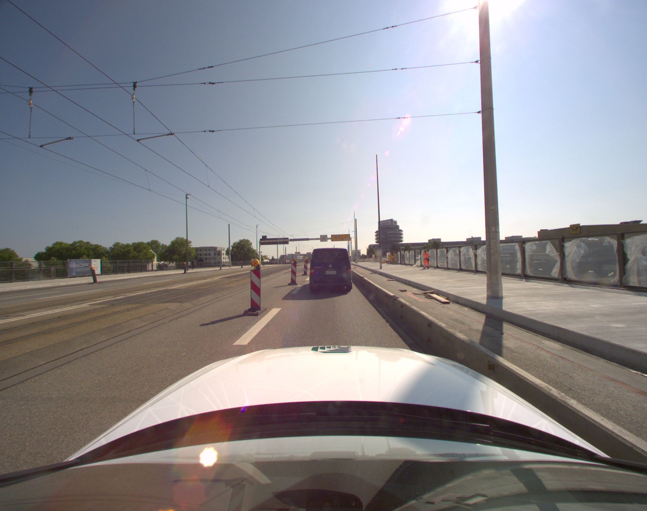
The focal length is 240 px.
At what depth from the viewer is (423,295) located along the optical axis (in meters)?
9.90

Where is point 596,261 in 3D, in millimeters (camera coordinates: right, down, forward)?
(9844, 281, 8875)

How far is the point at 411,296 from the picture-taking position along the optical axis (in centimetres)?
959

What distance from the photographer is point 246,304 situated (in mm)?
7789

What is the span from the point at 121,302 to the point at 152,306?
1.86m

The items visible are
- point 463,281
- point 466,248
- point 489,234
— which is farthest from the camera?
point 466,248

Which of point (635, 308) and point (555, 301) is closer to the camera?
point (635, 308)

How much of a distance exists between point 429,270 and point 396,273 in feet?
10.6

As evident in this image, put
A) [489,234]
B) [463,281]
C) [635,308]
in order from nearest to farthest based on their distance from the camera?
[635,308] → [489,234] → [463,281]

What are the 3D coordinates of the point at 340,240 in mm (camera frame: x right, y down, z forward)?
(3919, -4210, 74230)

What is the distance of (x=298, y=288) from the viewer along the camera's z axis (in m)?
11.9

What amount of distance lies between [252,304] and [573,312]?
7.74 meters

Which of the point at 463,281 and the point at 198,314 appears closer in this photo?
the point at 198,314

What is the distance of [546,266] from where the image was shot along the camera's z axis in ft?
35.6

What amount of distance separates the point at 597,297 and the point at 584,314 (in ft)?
8.12

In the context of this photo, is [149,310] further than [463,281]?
No

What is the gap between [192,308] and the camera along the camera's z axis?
7247 millimetres

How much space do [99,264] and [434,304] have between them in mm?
37084

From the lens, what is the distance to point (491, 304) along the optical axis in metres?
6.64

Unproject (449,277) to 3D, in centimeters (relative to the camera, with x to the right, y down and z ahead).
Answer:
(681, 130, 1359)

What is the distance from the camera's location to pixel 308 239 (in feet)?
245

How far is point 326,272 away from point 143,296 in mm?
7019

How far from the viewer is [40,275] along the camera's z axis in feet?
75.7
